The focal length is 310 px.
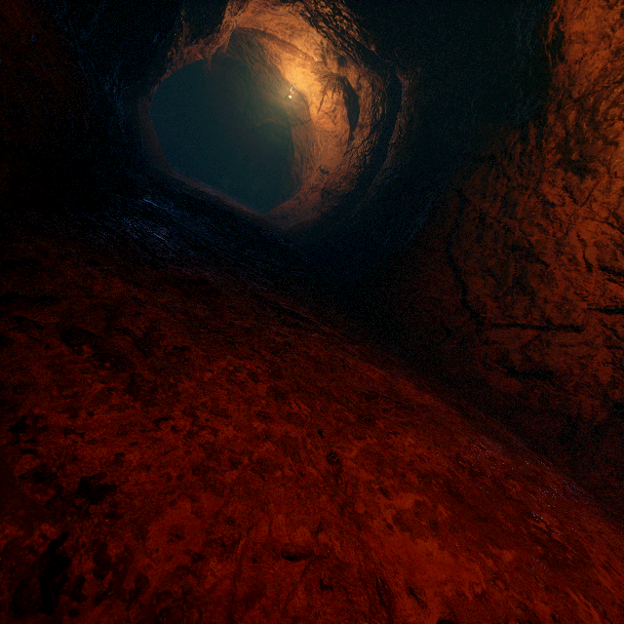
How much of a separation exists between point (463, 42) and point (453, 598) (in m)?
7.27

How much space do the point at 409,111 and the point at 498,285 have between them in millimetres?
4894

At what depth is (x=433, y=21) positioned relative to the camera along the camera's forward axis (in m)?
5.52

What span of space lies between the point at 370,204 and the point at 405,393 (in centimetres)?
558

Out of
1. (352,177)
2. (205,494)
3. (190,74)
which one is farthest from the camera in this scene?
(190,74)

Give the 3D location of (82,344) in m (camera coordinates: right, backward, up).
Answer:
(-0.91, -1.24, -0.13)

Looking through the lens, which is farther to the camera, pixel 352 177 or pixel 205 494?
pixel 352 177

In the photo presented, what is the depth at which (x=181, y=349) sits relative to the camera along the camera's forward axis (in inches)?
62.9

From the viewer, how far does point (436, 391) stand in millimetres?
3055

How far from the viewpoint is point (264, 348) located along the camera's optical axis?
6.70ft

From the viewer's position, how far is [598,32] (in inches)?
128

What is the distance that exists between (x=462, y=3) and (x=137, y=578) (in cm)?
741

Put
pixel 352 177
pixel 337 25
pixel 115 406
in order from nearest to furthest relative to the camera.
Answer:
pixel 115 406, pixel 337 25, pixel 352 177

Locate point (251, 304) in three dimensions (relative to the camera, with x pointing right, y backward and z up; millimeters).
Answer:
(-506, -2590, 61)

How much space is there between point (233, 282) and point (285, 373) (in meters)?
1.40

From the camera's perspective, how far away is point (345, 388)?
2.12 meters

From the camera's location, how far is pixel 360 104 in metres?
8.76

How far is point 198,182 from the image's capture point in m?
11.4

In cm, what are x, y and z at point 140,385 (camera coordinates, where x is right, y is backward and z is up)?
(-69, -125, -30)

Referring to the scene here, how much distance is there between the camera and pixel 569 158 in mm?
3648

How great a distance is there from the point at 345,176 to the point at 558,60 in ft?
18.4

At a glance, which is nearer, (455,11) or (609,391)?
(609,391)

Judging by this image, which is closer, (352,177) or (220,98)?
(352,177)
